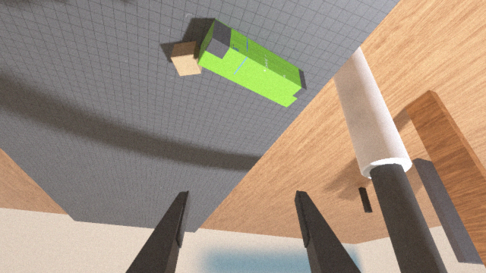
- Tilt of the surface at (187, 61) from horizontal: 0 degrees
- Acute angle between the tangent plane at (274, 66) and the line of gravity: 0 degrees
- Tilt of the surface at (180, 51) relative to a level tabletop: 90 degrees
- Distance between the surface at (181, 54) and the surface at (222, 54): 4.8 centimeters
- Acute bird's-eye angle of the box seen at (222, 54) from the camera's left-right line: 32 degrees
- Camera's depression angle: 34 degrees
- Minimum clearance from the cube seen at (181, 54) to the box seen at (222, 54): 0.4 centimeters
